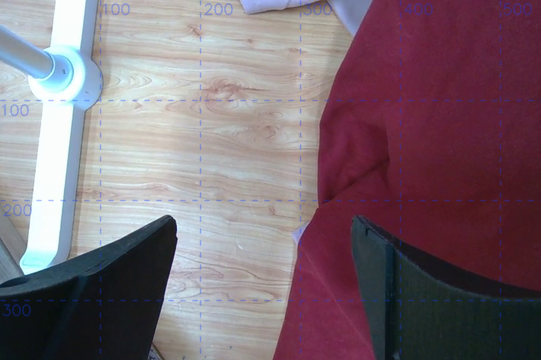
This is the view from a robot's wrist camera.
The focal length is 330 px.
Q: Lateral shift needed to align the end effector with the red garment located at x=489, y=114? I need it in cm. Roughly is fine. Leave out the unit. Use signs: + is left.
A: -11
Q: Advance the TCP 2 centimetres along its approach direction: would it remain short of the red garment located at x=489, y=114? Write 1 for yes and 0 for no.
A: 1
